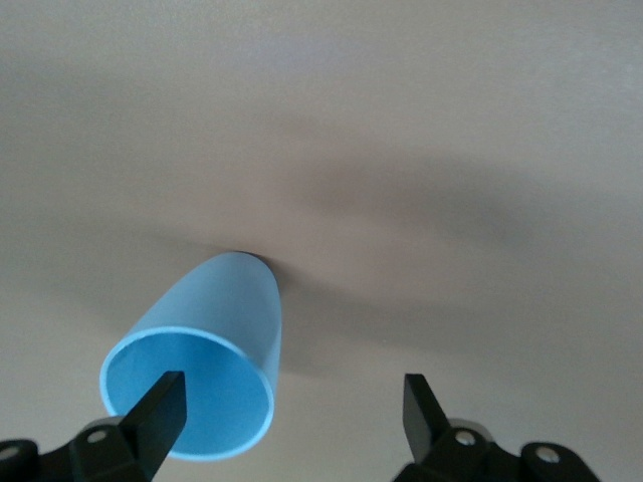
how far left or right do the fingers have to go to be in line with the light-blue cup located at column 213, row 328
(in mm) left 35 mm
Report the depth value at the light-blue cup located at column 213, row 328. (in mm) around 160 mm
